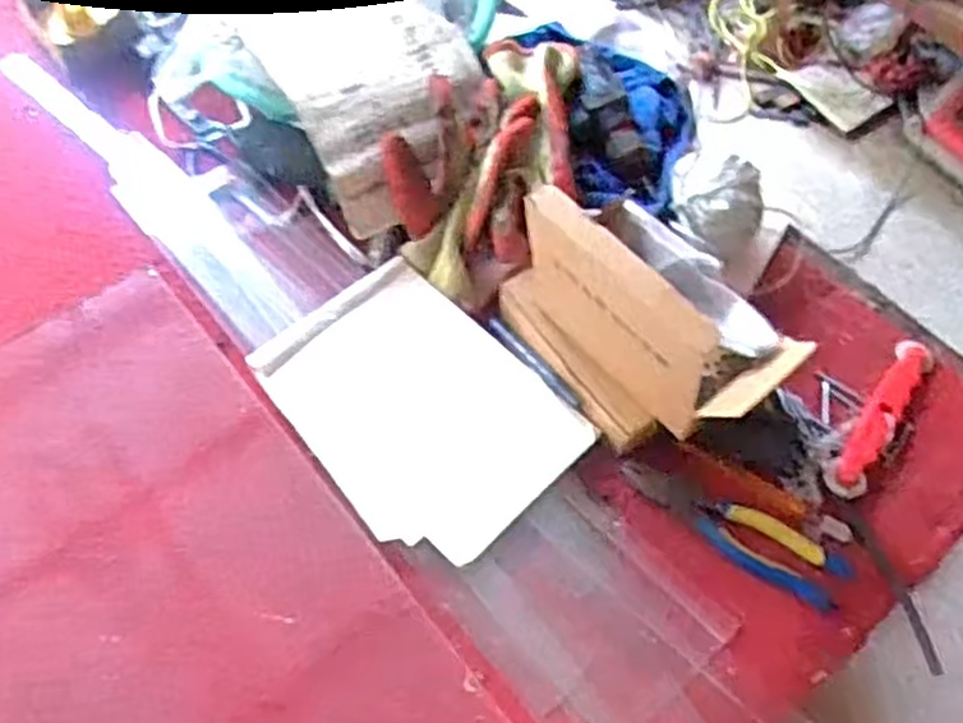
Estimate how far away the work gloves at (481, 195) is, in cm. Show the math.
Edge pixels: (488, 47), (486, 308)
Real span parallel to the image plane ≈ 25.4 cm
Apparent span = √((488 − 486)² + (308 − 47)²) = 261 px
Focal length ≈ 860 px
Depth = focal length × real span ÷ apparent span = 860 × 25.4 ÷ 261 = 83.7 cm
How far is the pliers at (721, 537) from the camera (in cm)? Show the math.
Edge pixels: (630, 459), (842, 577)
Real span parallel to the image plane ≈ 19.9 cm
Apparent span = √((842 − 630)² + (577 − 459)²) = 243 px
Depth = focal length × real span ÷ apparent span = 860 × 19.9 ÷ 243 = 70.4 cm
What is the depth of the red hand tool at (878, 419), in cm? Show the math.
Edge pixels: (919, 342), (836, 496)
Real span parallel to the image plane ≈ 15.4 cm
Apparent span = √((919 − 836)² + (496 − 342)²) = 175 px
Depth = focal length × real span ÷ apparent span = 860 × 15.4 ÷ 175 = 75.7 cm
